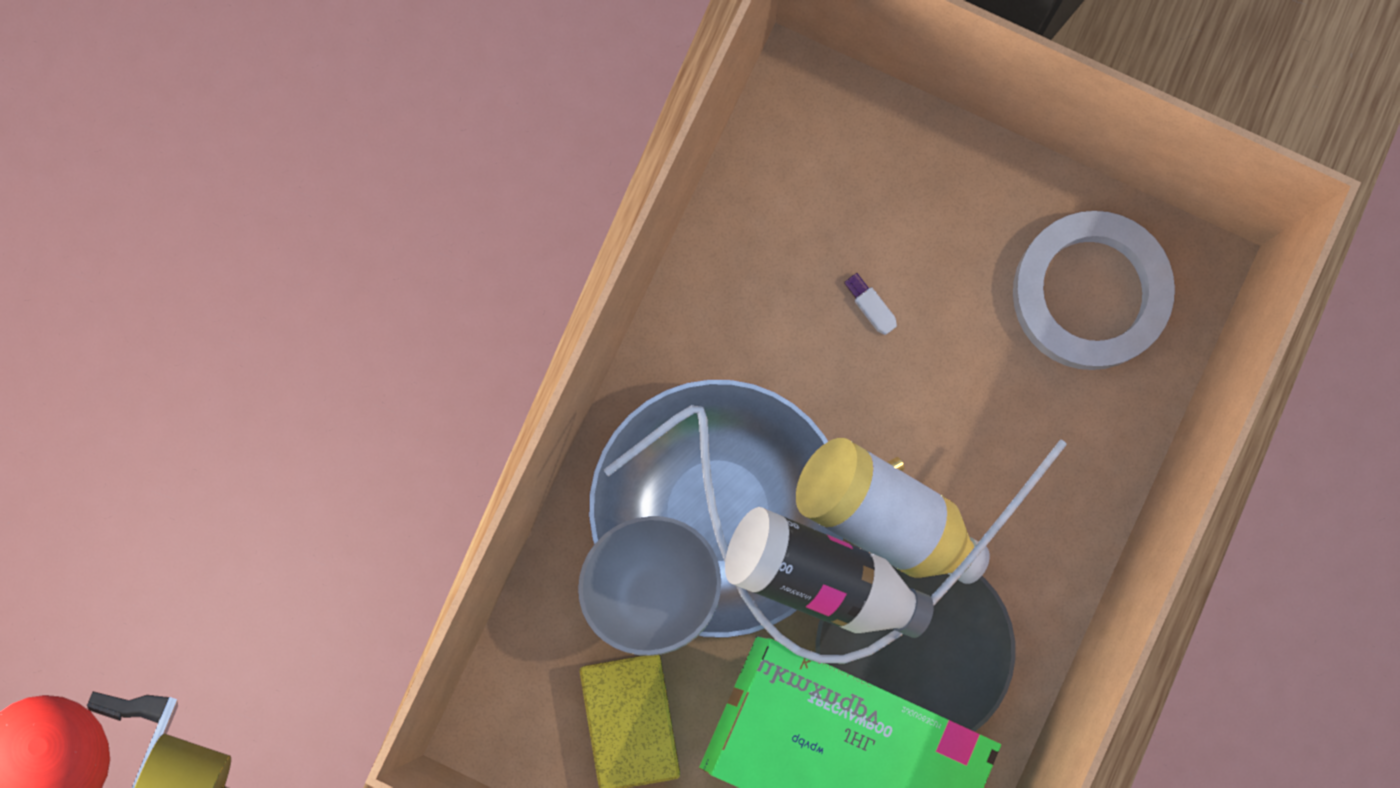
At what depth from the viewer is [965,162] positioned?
60.61 inches

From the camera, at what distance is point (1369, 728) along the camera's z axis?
231.2cm

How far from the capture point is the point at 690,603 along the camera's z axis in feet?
4.742

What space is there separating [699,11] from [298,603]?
2.643 feet

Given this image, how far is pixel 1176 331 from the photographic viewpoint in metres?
1.526

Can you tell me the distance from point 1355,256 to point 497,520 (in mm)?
1393

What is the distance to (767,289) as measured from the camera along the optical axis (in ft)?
5.021

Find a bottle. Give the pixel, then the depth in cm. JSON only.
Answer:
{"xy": [886, 512], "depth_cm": 138.2}

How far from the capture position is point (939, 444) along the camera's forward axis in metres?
1.518

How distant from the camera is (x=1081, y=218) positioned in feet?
4.956

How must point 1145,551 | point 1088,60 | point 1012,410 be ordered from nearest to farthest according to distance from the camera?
point 1088,60, point 1145,551, point 1012,410

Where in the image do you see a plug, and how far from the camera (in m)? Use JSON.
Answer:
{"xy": [871, 305], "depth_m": 1.516}

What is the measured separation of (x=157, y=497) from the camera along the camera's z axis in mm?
2343

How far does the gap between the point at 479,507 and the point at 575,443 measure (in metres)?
0.841

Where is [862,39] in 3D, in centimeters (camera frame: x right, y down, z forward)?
(11.5, -25.2, 149.1)

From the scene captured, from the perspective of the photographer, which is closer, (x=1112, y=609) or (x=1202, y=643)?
(x=1112, y=609)

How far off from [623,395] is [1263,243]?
47.7 cm

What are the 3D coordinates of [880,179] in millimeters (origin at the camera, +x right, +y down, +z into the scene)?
(132, -157, 1538)

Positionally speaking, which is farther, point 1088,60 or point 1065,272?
point 1065,272
